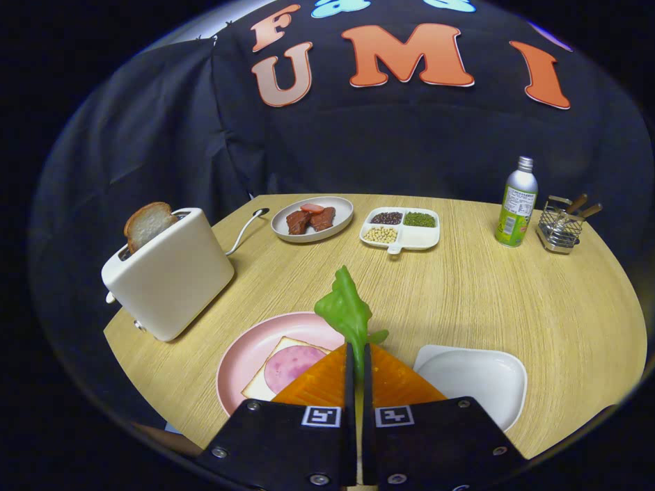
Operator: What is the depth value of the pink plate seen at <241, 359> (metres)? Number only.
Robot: 0.240
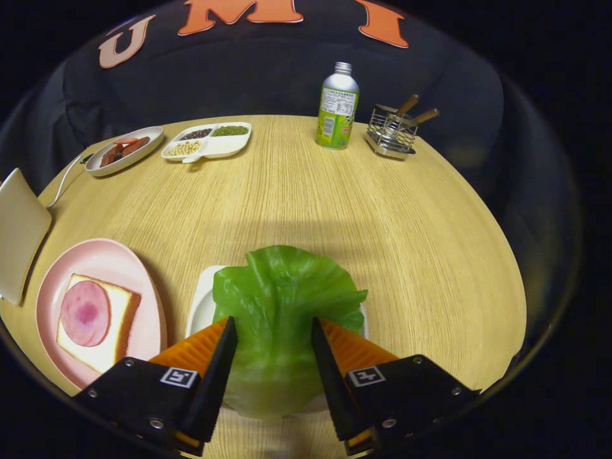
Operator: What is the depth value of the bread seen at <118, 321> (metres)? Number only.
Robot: 0.106
